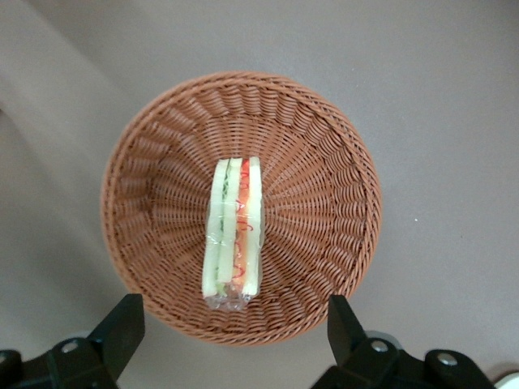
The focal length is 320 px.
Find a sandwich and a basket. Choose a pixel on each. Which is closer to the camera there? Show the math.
Sandwich: at (233, 243), depth ≈ 28.0 cm
Basket: at (324, 163), depth ≈ 36.3 cm
Comparison: 28.0 < 36.3
Closer to the camera: sandwich
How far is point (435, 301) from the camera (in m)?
0.398
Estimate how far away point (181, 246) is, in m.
0.375
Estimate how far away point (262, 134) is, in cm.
35.5
